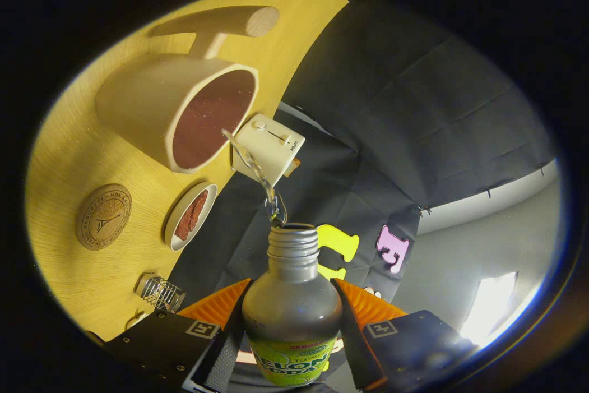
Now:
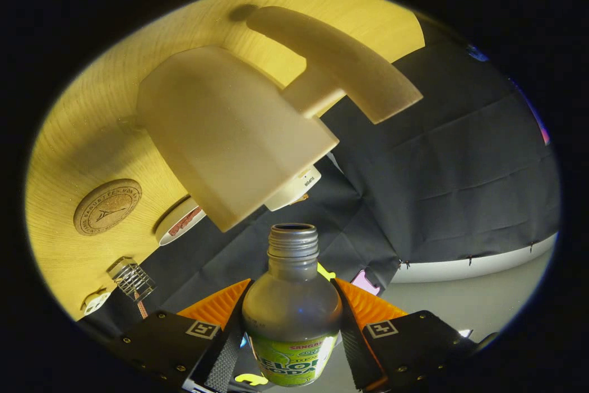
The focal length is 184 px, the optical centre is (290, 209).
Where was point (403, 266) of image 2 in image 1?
[424, 212]
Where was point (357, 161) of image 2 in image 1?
[342, 121]
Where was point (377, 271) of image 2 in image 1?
[399, 223]
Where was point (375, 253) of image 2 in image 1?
[391, 205]
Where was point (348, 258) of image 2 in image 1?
[366, 216]
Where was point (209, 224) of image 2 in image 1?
[218, 221]
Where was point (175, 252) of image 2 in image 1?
[197, 256]
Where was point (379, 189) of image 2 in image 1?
[372, 142]
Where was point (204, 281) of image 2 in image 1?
[234, 276]
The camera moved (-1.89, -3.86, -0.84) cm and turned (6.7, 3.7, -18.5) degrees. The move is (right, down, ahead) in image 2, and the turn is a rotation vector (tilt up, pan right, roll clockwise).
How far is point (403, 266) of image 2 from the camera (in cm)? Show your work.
Match in image 1: (424, 212)
Lens distortion: too large to triangulate
Estimated depth ~ 149.1 cm
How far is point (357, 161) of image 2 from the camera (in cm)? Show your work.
Match in image 1: (342, 121)
Lens distortion: too large to triangulate
Estimated depth ~ 107.8 cm
